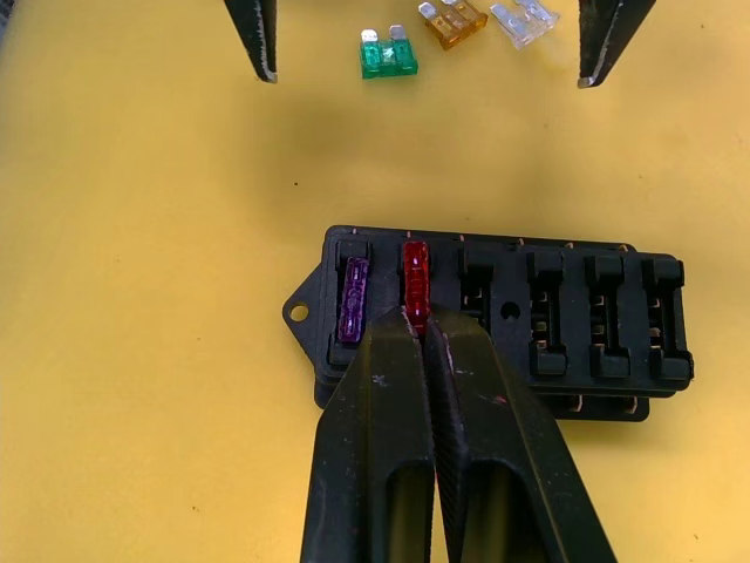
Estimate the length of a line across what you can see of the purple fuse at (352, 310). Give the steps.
Actual size ≈ 2.0 cm
Edges: (348, 342), (359, 259)
Size in pixels = √((359 - 348)² + (342 - 259)²) = 84 px
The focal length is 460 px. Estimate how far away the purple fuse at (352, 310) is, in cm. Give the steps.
Depth = focal length × actual size / size in pixels = 460 × 2.0 / 84 = 11.0 cm
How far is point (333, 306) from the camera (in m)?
0.108
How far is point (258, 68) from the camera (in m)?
0.099
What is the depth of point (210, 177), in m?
0.133
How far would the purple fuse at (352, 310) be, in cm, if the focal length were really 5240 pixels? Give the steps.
Depth = focal length × actual size / size in pixels = 5240 × 2.0 / 84 = 124.8 cm
